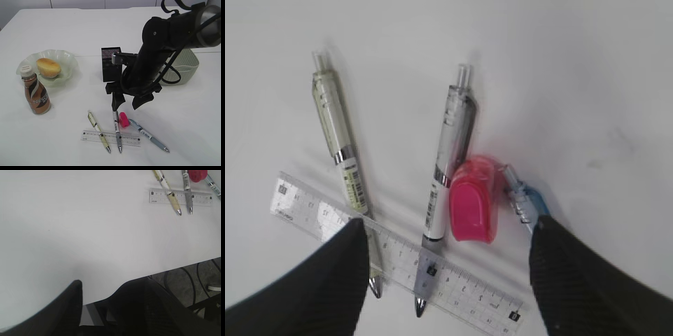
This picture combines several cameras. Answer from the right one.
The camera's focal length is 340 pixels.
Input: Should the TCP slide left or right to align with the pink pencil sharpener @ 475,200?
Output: right
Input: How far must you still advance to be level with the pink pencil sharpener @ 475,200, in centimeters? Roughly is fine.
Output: 3
